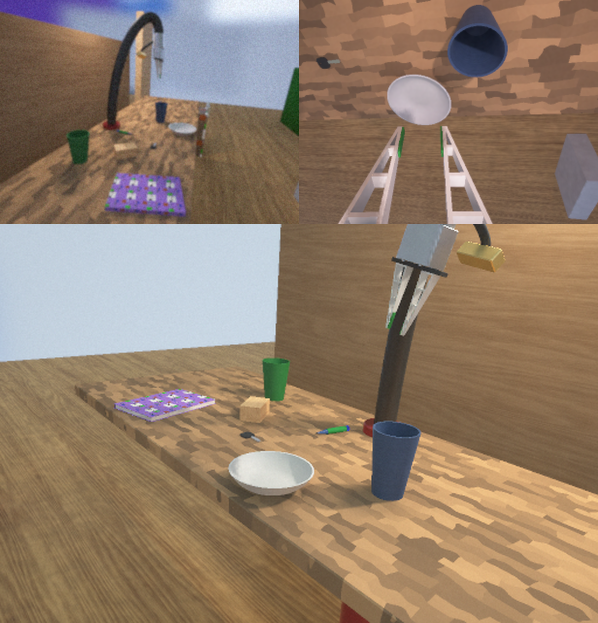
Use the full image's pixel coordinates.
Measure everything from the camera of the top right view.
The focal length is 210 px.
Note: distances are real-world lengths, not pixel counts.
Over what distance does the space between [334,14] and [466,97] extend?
0.963 ft

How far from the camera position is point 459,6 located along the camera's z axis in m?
0.325

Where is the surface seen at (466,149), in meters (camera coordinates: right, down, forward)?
(0.146, 0.314, 1.792)

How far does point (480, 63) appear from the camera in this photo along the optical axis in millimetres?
298

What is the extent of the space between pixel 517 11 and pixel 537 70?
0.113 meters

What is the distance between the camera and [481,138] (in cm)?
167.2

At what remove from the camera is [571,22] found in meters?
0.329

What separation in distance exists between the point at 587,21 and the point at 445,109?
0.278m

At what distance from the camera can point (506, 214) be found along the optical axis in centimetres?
250.9

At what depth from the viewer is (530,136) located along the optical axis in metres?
1.599

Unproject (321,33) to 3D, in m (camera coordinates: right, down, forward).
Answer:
(-0.243, -0.150, 0.377)

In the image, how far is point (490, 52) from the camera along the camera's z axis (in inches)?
11.82

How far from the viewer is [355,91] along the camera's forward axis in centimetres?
46.7
